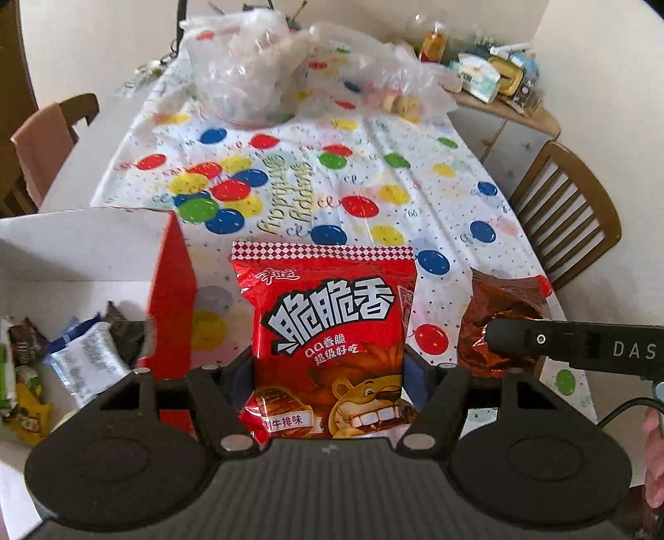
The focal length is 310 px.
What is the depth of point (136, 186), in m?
0.352
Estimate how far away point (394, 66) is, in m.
0.477
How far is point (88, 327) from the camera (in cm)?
20.5
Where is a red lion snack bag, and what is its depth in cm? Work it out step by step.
Position in the image: (333, 308)
Endpoints: (252, 339), (404, 342)
Size in the image = √((404 - 252)² + (342 - 339)²) = 152 px
Actual size ≈ 6.5 cm
Distance = focal length · actual size / size in the image = 310 · 6.5 / 152 = 13.3 cm
